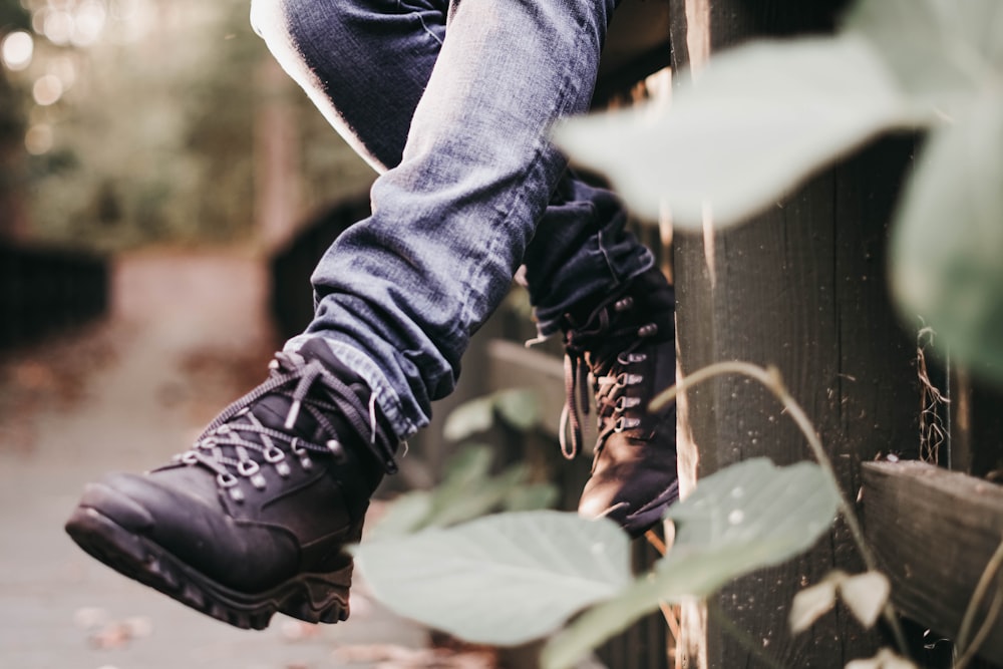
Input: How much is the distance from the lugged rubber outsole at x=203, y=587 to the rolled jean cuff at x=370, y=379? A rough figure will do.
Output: About 0.2 meters.
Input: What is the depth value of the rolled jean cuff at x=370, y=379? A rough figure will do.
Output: About 1.2 meters.
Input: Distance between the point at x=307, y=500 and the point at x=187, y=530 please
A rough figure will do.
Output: About 0.1 meters.
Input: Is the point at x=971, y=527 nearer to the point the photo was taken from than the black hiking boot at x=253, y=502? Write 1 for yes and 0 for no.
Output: 1
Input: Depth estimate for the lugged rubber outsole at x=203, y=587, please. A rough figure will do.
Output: About 1.2 meters.
